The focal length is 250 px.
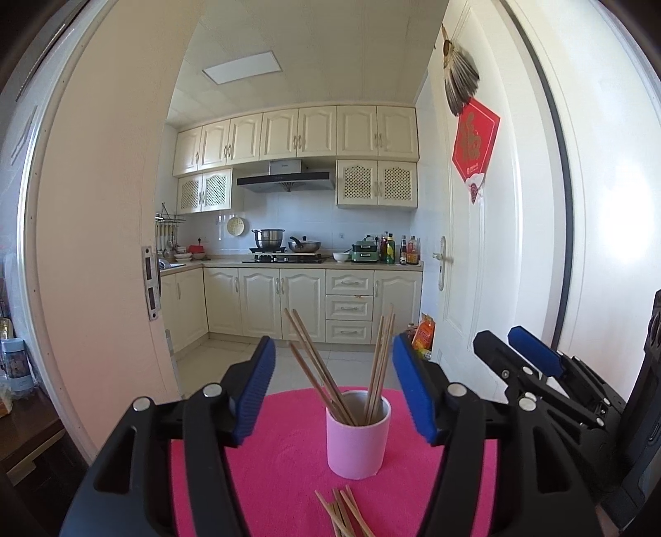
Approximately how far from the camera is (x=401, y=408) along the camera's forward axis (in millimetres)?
406

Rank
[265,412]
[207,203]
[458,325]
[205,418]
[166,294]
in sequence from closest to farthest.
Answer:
[205,418] → [265,412] → [458,325] → [166,294] → [207,203]

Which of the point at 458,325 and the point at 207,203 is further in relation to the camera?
the point at 207,203

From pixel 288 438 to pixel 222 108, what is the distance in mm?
2645

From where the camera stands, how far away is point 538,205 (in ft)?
1.25

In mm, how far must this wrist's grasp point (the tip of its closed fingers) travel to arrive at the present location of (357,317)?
2026

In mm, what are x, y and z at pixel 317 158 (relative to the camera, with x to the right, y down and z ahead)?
(-147, -1070, 2120)

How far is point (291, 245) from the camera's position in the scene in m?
2.29

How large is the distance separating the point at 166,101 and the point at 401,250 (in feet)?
6.67

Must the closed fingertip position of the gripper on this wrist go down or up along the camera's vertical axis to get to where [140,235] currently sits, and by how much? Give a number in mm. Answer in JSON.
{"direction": "up", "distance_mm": 106}

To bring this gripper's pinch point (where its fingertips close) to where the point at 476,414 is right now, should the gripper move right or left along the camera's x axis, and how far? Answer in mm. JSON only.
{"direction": "right", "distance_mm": 46}

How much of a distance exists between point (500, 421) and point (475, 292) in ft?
2.56

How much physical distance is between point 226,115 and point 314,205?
1.37 meters

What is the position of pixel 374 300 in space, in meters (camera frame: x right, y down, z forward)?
(0.342, 0.197, 2.079)

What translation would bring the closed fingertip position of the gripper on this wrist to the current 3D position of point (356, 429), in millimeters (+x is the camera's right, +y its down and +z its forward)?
(25, 130, 107)

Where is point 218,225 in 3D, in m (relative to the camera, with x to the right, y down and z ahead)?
(-1.280, -0.573, 2.603)

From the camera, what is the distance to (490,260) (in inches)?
24.65

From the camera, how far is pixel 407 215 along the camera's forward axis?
2.34 metres

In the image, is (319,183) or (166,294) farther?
(319,183)

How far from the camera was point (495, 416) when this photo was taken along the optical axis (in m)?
0.07

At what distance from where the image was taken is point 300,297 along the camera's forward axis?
7.047 ft

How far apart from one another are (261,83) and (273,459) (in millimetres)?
2301

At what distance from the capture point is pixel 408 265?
205.1 centimetres

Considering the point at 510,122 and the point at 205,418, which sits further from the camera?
the point at 510,122

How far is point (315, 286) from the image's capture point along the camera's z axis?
2118 millimetres

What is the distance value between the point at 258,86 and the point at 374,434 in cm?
232.7

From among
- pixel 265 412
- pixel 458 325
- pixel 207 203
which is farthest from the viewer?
pixel 207 203
